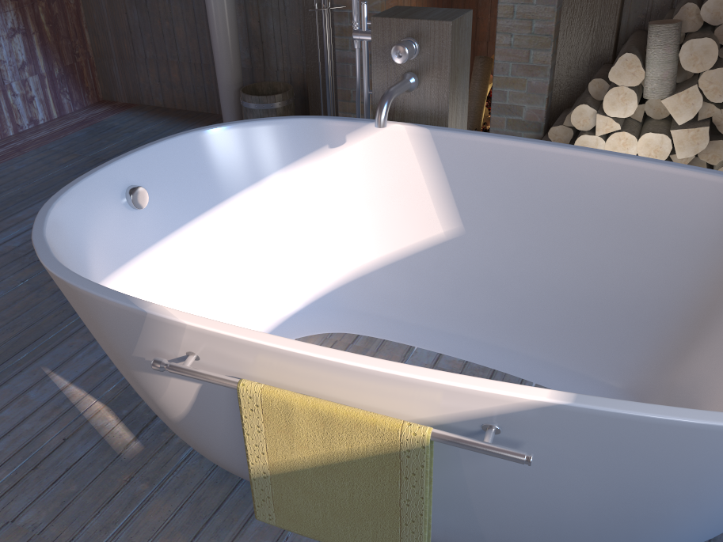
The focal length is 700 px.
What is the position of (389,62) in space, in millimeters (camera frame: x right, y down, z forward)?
(87, -654, 2215)

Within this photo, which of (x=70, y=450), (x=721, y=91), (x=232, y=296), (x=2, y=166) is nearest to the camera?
(x=70, y=450)

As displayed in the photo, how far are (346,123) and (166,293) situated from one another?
0.78 metres

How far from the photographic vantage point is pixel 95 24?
4.60m

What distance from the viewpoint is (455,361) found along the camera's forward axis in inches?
87.2

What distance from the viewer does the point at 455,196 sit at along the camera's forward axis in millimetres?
2182

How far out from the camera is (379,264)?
2349 millimetres

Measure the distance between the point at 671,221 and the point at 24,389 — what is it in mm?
1951

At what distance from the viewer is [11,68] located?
13.8 ft

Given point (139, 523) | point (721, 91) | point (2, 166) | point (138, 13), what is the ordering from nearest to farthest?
point (139, 523) < point (721, 91) < point (2, 166) < point (138, 13)

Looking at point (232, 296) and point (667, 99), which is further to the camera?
point (667, 99)

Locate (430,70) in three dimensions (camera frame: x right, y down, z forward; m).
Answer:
(0.21, -0.62, 2.16)

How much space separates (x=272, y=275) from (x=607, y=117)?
5.29 ft

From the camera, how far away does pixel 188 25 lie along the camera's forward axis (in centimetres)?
428

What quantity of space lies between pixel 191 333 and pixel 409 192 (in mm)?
1117

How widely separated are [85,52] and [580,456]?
450cm

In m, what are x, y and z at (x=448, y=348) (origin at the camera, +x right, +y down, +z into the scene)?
(0.28, 0.25, 2.26)

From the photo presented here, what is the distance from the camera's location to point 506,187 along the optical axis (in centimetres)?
210

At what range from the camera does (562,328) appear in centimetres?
211

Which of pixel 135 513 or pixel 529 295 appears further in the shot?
pixel 529 295

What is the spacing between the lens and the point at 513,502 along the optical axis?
1.30m

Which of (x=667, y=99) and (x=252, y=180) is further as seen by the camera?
(x=667, y=99)

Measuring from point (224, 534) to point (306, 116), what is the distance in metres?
1.31
